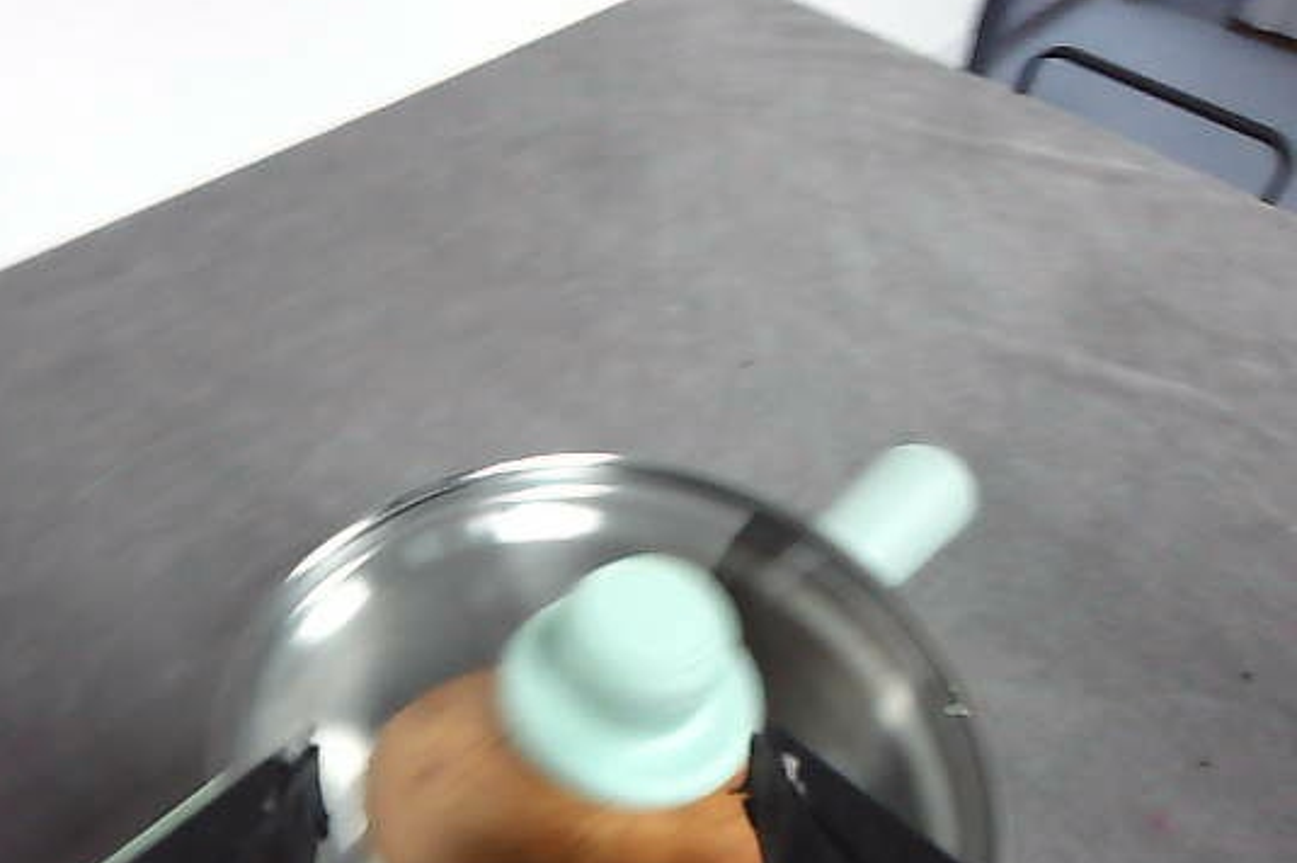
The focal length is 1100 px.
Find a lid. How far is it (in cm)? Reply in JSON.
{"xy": [631, 692], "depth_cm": 19.4}
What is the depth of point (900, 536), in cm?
31.1
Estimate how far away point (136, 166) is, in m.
0.558
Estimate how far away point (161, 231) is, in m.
0.558
